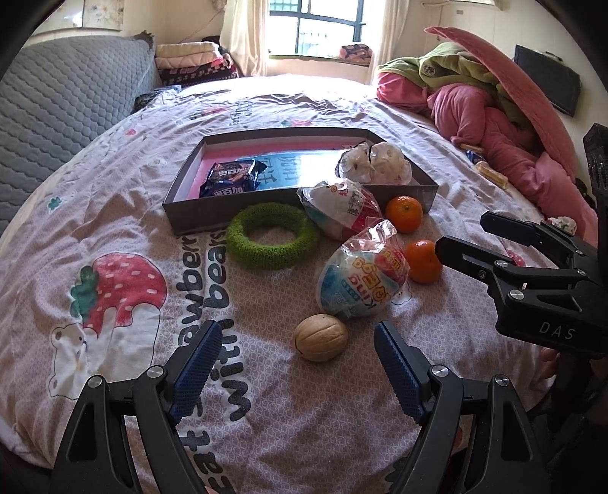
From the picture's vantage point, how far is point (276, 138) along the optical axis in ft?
1.230

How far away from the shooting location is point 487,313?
16.2 cm

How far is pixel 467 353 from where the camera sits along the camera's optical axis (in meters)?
0.139

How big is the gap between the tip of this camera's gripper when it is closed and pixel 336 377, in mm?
44

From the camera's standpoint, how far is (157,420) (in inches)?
1.88

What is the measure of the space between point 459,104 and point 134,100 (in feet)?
4.947

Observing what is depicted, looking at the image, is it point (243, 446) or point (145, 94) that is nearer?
point (243, 446)

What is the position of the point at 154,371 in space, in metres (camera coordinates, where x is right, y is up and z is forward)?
(-0.054, -0.041, 0.068)

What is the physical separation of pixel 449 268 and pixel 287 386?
0.183 metres

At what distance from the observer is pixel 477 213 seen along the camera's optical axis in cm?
27.6

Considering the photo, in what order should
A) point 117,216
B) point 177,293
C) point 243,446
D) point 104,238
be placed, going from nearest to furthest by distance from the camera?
point 243,446 → point 177,293 → point 104,238 → point 117,216

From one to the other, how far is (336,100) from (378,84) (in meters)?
0.358

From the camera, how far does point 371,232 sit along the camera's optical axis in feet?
0.514

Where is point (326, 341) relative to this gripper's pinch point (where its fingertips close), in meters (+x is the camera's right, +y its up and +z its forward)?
(0.015, -0.012, -0.002)

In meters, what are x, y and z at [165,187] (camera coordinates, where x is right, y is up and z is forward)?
(-0.189, 0.102, 0.277)

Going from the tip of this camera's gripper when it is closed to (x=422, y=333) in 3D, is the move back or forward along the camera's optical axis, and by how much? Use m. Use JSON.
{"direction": "forward", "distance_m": 0.023}

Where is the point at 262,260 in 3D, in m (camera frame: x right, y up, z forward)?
(-0.028, 0.000, 0.172)

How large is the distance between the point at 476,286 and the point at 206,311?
0.795 ft

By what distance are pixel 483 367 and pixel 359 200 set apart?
0.173 meters

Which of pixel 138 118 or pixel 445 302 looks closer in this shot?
pixel 445 302

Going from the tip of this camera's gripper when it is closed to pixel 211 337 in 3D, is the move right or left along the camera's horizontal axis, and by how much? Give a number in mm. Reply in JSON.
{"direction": "left", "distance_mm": 42}

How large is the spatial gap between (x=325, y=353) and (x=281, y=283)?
7.0 cm

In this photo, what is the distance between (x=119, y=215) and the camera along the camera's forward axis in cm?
23.9

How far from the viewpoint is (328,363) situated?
0.139 metres

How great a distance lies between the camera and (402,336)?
15.1 centimetres

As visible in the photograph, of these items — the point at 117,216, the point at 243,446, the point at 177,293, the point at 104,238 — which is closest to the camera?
the point at 243,446
